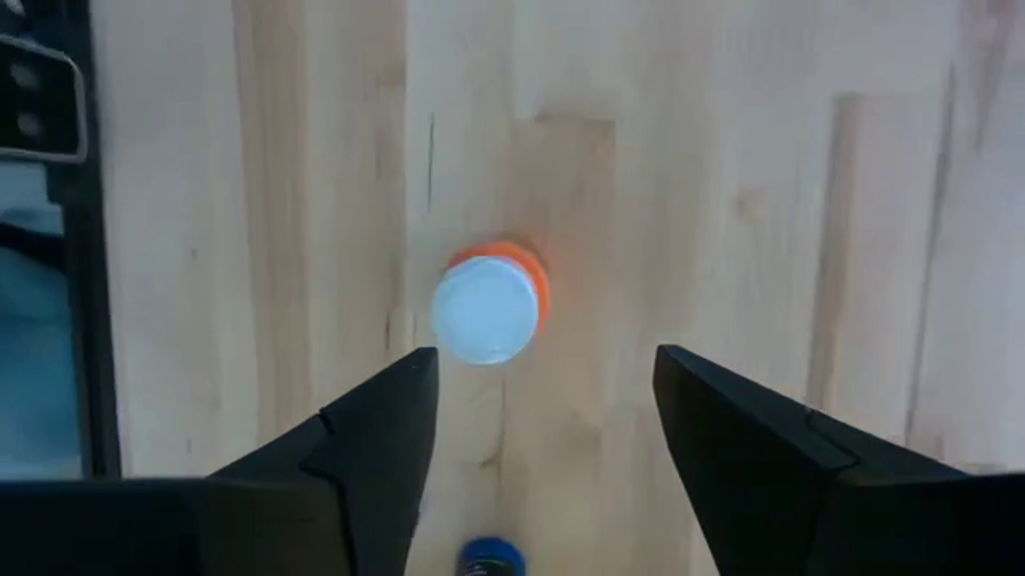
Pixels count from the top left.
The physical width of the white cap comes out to 0.027 m.
